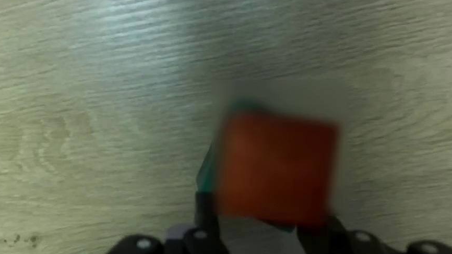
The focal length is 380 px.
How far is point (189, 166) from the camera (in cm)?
22.9
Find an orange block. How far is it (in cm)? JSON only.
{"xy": [276, 169], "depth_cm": 15.1}
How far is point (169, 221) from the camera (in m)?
0.23
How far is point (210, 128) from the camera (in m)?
0.23
